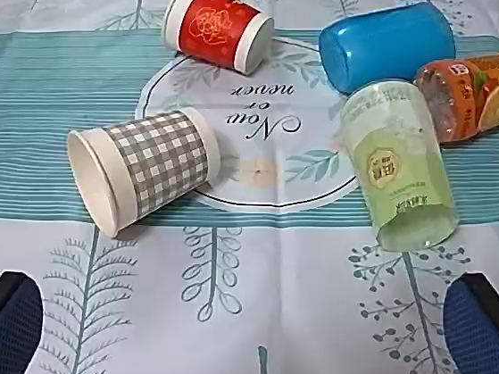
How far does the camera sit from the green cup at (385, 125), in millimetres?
350 millimetres

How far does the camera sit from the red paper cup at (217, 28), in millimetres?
444 millimetres

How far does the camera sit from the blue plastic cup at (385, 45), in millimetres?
426 millimetres

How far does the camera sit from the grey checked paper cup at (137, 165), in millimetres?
329 millimetres

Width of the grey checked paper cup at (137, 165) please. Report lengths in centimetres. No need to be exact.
6 centimetres

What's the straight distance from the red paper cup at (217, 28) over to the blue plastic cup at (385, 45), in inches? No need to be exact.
5 inches

